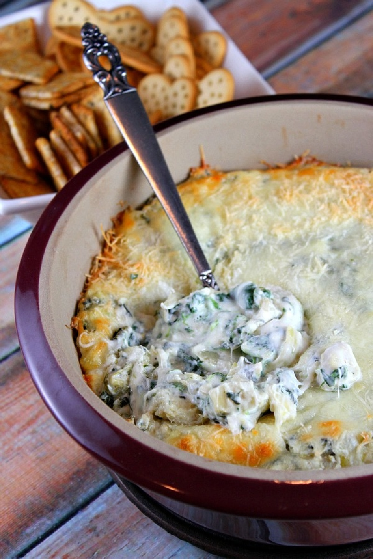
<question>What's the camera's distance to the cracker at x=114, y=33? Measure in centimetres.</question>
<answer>Roughly 57.3 centimetres.</answer>
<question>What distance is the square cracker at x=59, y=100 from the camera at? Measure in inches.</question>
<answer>About 21.0 inches.</answer>
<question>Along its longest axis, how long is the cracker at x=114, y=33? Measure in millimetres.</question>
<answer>around 64 millimetres</answer>
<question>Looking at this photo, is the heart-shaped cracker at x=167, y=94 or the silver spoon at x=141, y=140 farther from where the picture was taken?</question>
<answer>That would be the heart-shaped cracker.</answer>
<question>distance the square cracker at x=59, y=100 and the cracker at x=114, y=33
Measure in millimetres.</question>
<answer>~70 millimetres</answer>
